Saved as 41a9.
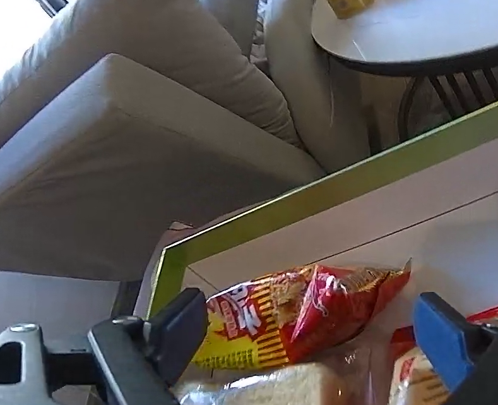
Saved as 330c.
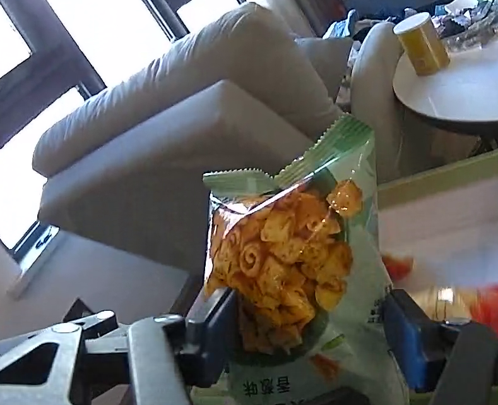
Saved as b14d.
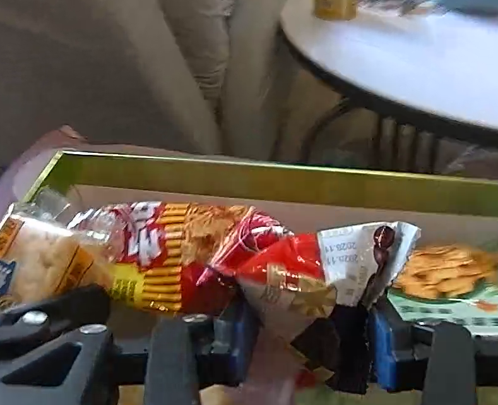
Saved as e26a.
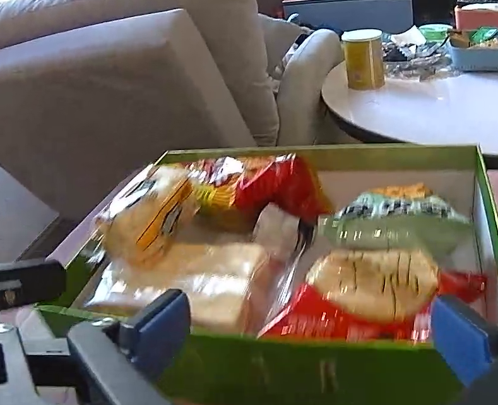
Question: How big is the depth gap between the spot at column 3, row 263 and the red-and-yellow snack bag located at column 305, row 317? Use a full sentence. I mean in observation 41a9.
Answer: The front-to-back separation from the red-and-yellow snack bag located at column 305, row 317 back to the spot at column 3, row 263 is 543 mm.

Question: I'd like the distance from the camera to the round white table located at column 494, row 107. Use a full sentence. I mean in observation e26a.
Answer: Seen from the camera, the round white table located at column 494, row 107 lies at a depth of 759 mm.

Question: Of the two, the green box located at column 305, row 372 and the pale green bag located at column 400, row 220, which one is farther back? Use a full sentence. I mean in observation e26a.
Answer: From the camera's viewpoint, the farther of the green box located at column 305, row 372 and the pale green bag located at column 400, row 220 is the pale green bag.

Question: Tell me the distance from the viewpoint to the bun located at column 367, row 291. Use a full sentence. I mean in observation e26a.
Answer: The distance between the lens and the bun located at column 367, row 291 is 241 mm.

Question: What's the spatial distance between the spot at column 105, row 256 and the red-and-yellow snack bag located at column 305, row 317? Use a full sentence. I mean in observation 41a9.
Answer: The Euclidean distance from the spot at column 105, row 256 to the red-and-yellow snack bag located at column 305, row 317 measures 673 mm.

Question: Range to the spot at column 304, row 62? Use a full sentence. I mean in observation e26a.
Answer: From where the picture was taken, the spot at column 304, row 62 is about 906 mm away.

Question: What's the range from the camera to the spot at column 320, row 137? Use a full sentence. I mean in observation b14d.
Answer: The range from the camera to the spot at column 320, row 137 is 1175 mm.

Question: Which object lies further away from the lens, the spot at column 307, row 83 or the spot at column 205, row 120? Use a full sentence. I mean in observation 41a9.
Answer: Between the spot at column 307, row 83 and the spot at column 205, row 120, the object deeper in the scene is the spot at column 307, row 83.

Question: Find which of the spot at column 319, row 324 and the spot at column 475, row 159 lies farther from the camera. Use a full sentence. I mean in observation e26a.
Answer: Between the spot at column 319, row 324 and the spot at column 475, row 159, the greater distance from the camera belongs to the spot at column 475, row 159.

